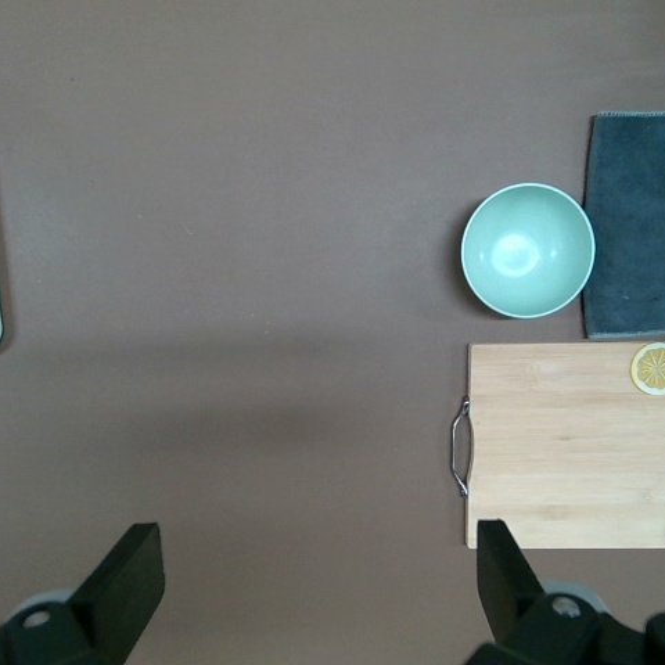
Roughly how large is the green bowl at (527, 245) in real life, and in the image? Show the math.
Actual span ~ 13.5 cm
Edge pixels: (528, 183), (528, 317)
Span in pixels = 317 - 183 = 134 px
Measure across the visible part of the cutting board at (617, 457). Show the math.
Actual span ~ 23.6 cm
Edge pixels: (617, 342), (617, 547)
Span in pixels = 547 - 342 = 205 px
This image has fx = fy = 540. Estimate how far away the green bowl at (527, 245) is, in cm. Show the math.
Distance from the camera = focal length * actual span / span in pixels = 540 * 13.5 / 134 = 54.4 cm
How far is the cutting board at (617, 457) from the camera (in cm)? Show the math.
Distance from the camera = focal length * actual span / span in pixels = 540 * 23.6 / 205 = 62.2 cm
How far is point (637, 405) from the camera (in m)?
0.589
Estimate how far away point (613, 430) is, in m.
0.593
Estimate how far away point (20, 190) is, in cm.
58.6
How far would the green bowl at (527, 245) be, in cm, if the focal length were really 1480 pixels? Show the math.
Distance from the camera = focal length * actual span / span in pixels = 1480 * 13.5 / 134 = 149.1 cm
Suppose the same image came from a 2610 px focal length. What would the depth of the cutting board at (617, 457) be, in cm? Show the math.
Distance from the camera = focal length * actual span / span in pixels = 2610 * 23.6 / 205 = 300.5 cm
